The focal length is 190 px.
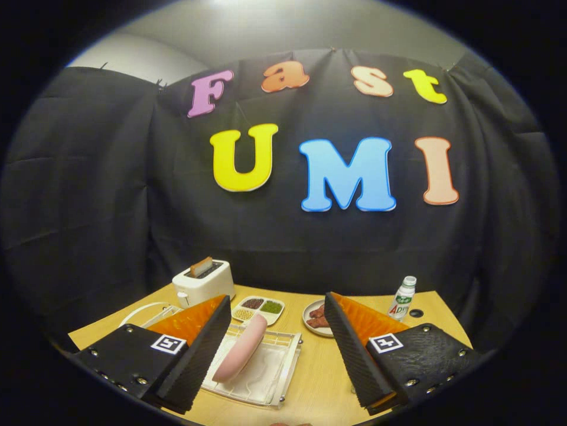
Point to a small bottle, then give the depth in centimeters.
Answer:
(401, 299), 37.7 centimeters

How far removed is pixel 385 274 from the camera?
2.094 ft

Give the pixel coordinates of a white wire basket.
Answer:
[149,311]

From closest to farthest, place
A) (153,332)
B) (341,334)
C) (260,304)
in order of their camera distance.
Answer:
(153,332), (341,334), (260,304)

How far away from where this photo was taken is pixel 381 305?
1.680ft

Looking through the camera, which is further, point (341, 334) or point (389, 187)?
point (389, 187)

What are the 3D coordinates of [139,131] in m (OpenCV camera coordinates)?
(-0.774, -0.518, 0.740)

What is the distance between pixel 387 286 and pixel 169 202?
1055 millimetres

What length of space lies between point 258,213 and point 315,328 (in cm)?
50.1

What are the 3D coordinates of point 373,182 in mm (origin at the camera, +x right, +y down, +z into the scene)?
(324, -128, 639)

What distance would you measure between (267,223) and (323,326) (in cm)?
45.9

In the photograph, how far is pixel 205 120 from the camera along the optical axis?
758 millimetres

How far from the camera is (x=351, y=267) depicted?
669mm

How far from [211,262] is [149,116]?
991 mm

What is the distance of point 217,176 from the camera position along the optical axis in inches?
29.93

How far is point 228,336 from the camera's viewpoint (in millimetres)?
397

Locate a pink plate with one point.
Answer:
[240,355]

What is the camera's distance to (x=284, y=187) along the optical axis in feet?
2.31

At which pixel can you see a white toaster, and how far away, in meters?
(203,283), 0.476 meters

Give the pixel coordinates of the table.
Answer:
(320, 379)

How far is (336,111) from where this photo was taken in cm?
64.4

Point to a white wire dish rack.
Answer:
(276,367)

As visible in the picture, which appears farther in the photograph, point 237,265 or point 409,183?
point 237,265
